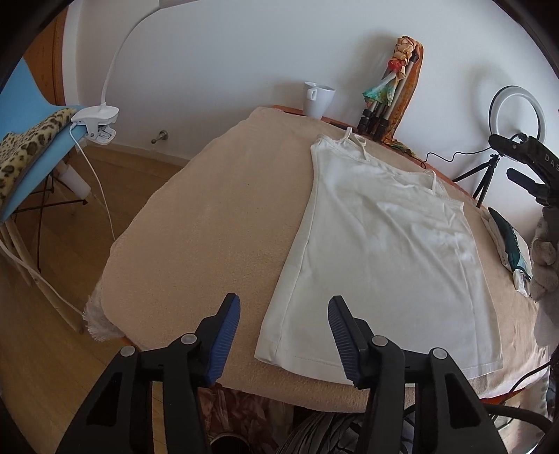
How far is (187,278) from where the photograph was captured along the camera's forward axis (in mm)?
178

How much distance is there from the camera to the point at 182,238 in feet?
0.660

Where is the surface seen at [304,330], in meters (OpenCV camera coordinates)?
(0.019, 0.073, 0.167)

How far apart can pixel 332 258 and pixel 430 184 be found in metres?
0.360

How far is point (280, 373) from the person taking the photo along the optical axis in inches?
5.67

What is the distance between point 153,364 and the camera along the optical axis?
61 mm

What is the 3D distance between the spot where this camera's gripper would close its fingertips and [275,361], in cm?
5.7

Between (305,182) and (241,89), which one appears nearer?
(305,182)

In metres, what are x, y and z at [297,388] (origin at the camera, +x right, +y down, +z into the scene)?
(0.012, 0.114, 0.138)

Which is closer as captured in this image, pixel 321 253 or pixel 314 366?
pixel 314 366

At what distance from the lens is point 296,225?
0.242 meters

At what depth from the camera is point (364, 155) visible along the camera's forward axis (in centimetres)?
39.3

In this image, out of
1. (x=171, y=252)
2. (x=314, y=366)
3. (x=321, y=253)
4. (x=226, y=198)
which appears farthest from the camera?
(x=226, y=198)

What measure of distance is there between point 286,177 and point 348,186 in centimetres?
9.1

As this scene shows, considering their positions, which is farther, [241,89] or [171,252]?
[241,89]

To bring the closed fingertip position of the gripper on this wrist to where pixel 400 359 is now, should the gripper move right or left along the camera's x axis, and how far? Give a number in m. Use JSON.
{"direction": "right", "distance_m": 0.043}

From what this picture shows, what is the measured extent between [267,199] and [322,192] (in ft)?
0.239

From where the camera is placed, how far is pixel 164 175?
2.565 ft

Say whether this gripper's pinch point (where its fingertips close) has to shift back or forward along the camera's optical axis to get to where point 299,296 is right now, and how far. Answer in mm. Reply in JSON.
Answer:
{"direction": "forward", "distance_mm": 54}

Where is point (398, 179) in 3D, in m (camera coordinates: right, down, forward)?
(0.230, -0.122, 0.368)

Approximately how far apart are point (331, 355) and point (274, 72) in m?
0.668

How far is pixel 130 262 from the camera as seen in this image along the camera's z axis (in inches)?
6.77

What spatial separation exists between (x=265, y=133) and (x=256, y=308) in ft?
1.078

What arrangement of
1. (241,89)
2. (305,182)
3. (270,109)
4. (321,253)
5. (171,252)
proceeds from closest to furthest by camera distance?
(171,252) → (321,253) → (305,182) → (270,109) → (241,89)

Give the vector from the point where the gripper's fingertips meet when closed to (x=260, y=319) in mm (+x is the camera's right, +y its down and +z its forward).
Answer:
(-18, 30, 39)

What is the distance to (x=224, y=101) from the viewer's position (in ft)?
1.900

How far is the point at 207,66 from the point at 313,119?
0.406m
